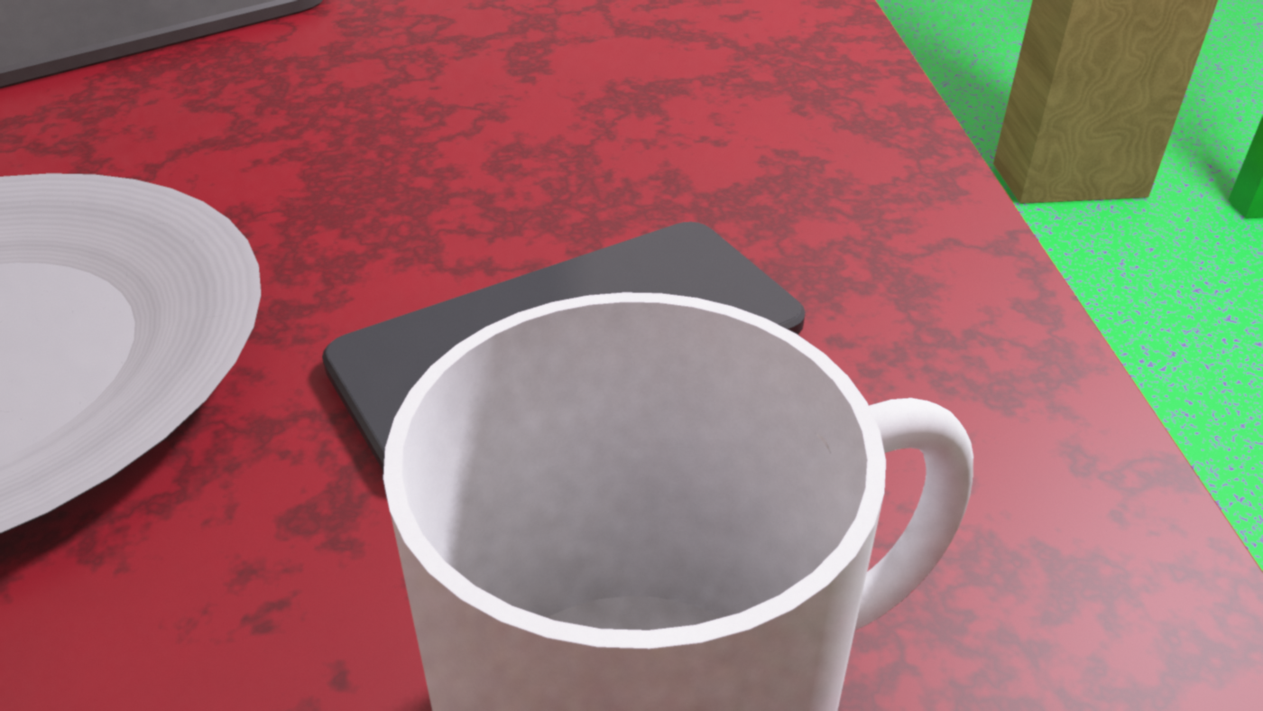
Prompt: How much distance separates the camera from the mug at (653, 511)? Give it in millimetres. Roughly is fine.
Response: 258

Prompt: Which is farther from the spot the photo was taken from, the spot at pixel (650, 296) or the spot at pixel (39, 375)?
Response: spot at pixel (39, 375)

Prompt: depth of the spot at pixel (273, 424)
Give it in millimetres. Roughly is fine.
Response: 335

